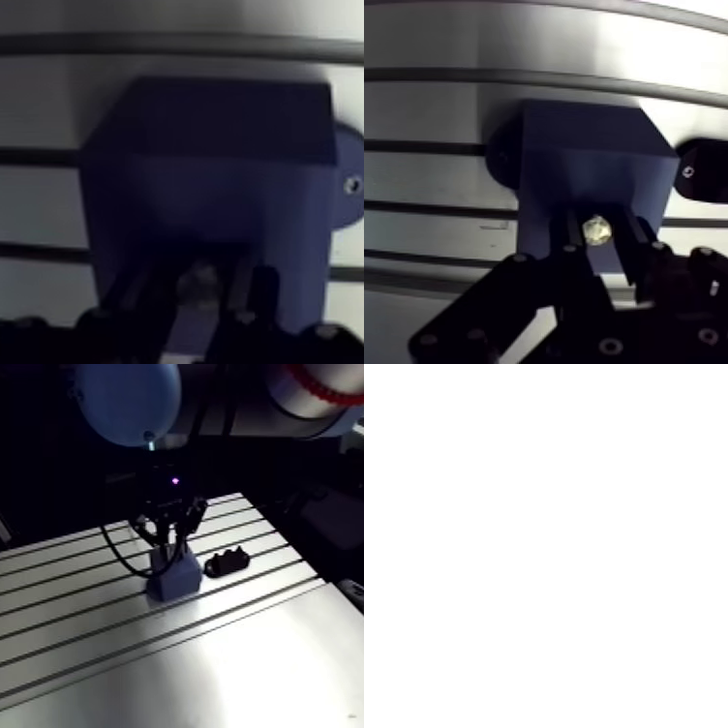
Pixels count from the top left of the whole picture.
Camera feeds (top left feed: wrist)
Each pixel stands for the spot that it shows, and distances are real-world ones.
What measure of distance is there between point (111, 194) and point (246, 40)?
0.087m

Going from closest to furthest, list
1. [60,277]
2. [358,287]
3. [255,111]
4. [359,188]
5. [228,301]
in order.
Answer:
1. [228,301]
2. [255,111]
3. [359,188]
4. [358,287]
5. [60,277]

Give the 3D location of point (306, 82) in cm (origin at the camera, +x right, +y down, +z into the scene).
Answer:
(4.6, -3.7, 22.1)

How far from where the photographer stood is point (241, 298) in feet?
0.512

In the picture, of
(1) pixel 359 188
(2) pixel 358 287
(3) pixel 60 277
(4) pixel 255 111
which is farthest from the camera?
(3) pixel 60 277

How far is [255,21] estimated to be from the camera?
0.706ft

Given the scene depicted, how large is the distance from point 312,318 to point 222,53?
10.6 cm

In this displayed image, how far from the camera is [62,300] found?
29.7 centimetres

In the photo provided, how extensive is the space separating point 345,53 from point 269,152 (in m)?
0.075

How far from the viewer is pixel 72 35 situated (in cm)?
23.9

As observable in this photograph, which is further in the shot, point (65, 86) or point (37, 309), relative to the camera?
point (37, 309)

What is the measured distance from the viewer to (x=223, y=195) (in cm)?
17.1

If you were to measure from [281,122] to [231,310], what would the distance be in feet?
0.236

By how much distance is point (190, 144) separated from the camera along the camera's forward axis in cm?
17.6

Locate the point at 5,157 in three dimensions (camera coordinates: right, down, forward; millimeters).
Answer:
(-81, -12, 270)

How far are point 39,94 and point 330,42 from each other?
0.389ft

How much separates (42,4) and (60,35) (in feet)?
0.056

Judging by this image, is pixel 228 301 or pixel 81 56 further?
pixel 81 56

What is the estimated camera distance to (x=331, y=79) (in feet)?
0.723

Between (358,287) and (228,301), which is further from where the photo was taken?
(358,287)

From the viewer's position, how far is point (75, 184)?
0.263 metres

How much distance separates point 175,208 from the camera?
17.5 centimetres

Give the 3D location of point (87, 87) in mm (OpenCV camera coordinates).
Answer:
(-38, -37, 240)
